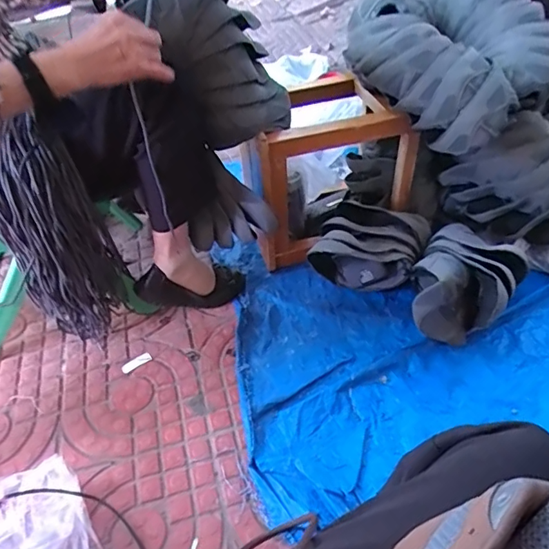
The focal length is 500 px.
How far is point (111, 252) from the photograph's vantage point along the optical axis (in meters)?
0.866

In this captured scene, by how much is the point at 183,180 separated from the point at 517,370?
65.4 centimetres

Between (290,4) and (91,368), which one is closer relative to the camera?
(91,368)

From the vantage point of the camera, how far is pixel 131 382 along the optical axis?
0.894 m

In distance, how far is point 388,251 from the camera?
35.59 inches

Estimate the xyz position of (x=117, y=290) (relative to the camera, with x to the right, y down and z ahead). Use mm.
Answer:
(-290, 30, 918)

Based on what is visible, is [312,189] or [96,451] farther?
[312,189]

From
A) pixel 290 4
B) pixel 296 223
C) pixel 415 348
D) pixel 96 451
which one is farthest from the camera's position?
pixel 290 4

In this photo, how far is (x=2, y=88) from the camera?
518 mm

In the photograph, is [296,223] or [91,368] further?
[296,223]

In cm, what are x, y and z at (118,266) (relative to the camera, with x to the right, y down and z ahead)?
(-28.0, -1.4, 89.0)

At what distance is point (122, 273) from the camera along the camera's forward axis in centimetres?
90.2

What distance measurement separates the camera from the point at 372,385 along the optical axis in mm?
846

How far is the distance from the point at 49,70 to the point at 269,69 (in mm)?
1061

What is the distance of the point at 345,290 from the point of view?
100.9 centimetres

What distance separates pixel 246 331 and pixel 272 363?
89 millimetres

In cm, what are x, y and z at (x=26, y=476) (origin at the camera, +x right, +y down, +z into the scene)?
(-36.2, 29.5, 72.4)

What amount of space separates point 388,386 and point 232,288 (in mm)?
366

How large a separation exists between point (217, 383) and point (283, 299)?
22.8 centimetres

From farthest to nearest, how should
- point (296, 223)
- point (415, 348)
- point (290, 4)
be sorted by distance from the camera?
point (290, 4), point (296, 223), point (415, 348)

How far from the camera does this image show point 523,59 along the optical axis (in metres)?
0.845

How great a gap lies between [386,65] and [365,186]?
0.897 feet

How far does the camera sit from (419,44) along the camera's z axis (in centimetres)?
83.3
